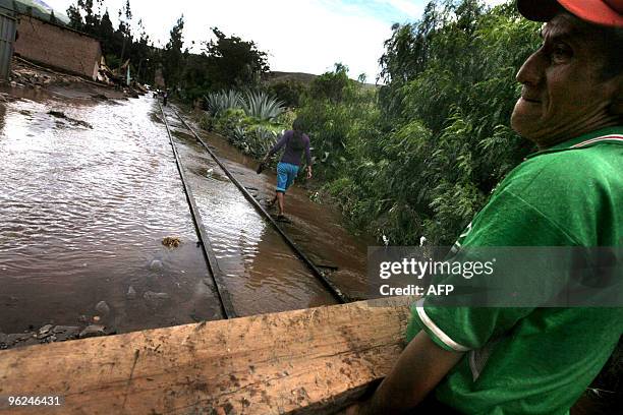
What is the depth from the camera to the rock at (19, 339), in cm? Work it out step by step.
Opposite edges: (5, 340), (30, 336)
Actual size across the line of sight: about 18.4 cm
Size in the image = sqrt((30 - 5)^2 + (340 - 336)^2) = 25 px
Focal length: about 370 px
Distance from the camera = focal length * actual size / size in the image = 370 * 18.4 / 25 = 272.3 cm
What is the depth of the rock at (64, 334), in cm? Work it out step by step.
Opposite edges: (53, 330), (80, 330)
Actual size across the line of sight: about 20.2 cm
Size in the image = 80 - 53 = 27 px
Distance from the camera = focal length * actual size / size in the image = 370 * 20.2 / 27 = 276.8 cm
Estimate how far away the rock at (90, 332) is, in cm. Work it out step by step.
Opposite edges: (78, 334), (105, 331)
Actual size across the line of sight: about 21.3 cm
Size in the image = sqrt((105 - 78)^2 + (334 - 331)^2) = 27 px
Distance from the camera = focal length * actual size / size in the image = 370 * 21.3 / 27 = 291.9 cm
